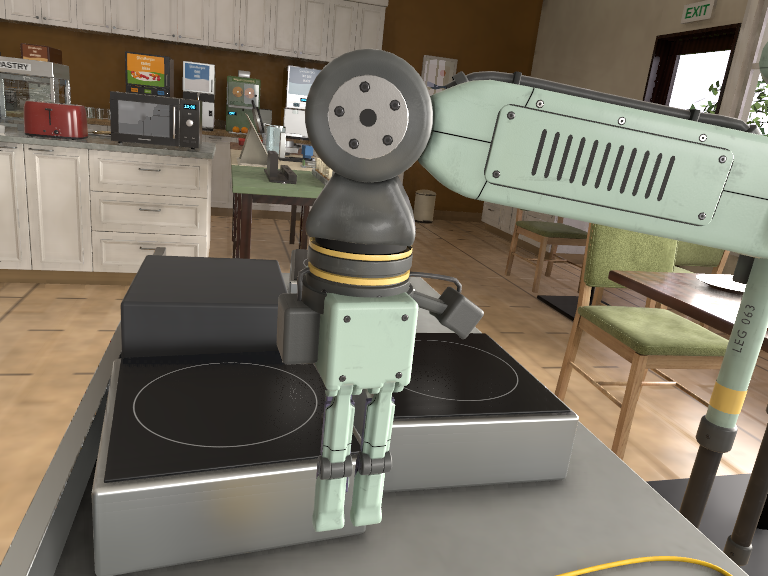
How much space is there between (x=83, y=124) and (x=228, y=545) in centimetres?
351.0

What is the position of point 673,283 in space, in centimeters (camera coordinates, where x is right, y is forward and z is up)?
(94.4, 188.3, 1.5)

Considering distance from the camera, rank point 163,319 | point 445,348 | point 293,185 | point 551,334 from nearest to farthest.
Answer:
point 163,319 < point 445,348 < point 293,185 < point 551,334

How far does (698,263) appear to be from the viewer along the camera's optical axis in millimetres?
3166

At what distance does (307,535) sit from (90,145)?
332.8 centimetres

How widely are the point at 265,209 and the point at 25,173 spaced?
9.836ft

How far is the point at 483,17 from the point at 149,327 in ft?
23.133

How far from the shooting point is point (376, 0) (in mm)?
6094

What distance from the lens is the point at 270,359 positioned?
2.170 feet

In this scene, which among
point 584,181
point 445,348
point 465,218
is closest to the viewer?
point 584,181

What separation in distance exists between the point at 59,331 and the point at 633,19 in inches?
211.38

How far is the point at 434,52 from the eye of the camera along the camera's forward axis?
6.766m

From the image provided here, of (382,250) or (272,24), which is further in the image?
(272,24)

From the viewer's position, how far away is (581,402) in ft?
8.780

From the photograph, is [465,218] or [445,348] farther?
[465,218]

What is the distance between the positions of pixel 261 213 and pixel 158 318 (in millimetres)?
5672

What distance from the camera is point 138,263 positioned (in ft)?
11.535

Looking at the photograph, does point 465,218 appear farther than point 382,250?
Yes

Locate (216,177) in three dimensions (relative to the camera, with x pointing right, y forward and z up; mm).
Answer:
(-1714, 5911, 1131)

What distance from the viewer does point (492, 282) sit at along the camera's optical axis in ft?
15.162

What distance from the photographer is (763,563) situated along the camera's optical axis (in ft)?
5.558

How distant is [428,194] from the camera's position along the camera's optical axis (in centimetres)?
687.8

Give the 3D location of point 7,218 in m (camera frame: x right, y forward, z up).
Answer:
(-2.131, 3.270, 0.393)
